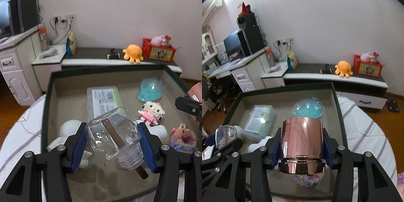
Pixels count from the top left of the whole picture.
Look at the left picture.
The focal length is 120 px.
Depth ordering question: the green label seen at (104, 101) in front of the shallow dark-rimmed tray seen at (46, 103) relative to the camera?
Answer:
no
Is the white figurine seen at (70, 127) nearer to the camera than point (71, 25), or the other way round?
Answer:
the white figurine seen at (70, 127)
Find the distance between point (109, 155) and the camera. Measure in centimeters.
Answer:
10.1cm
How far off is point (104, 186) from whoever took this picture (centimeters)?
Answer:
13.4cm
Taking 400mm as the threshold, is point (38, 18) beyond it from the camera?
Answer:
yes
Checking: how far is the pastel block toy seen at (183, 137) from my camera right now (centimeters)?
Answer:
15.6cm
